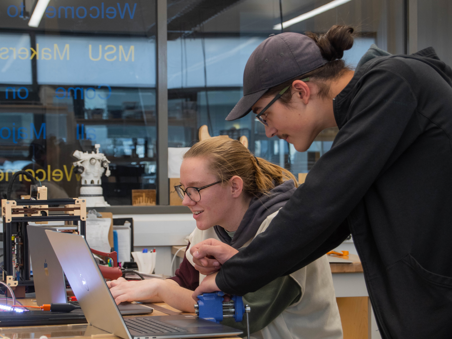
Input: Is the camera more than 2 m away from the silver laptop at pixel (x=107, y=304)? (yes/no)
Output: no
